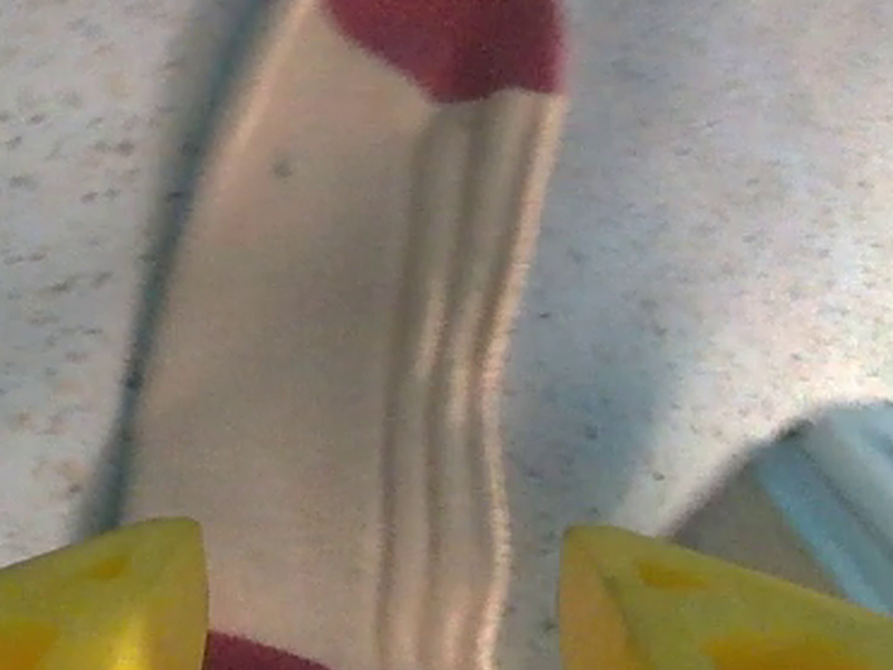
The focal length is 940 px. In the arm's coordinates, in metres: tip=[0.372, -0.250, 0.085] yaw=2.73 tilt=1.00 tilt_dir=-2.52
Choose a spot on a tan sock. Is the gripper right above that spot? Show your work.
Tan sock: pixel (344, 378)
Spot straight below the gripper: (100, 564)
Offset right in the picture ≈ 0.044 m
Offset up in the picture ≈ 0.034 m
Picture right, in the arm's axes = (cos(yaw), sin(yaw)) = (cos(2.73), sin(2.73)) = (-0.916, 0.400)
Picture up, in the arm's axes = (-sin(yaw), cos(yaw)) = (-0.400, -0.916)
Move = offset right · picture right + offset up · picture up = 0.044 · (-0.916, 0.400) + 0.034 · (-0.400, -0.916) = (-0.054, -0.014) m
New position = tip + move = (0.372, -0.250) + (-0.054, -0.014) = (0.318, -0.264) m
Length of the move = √((-0.054)² + (-0.014)²) = 0.056 m
Lined up (within 0.02 m)? 0.056 ≥ 0.02, so no
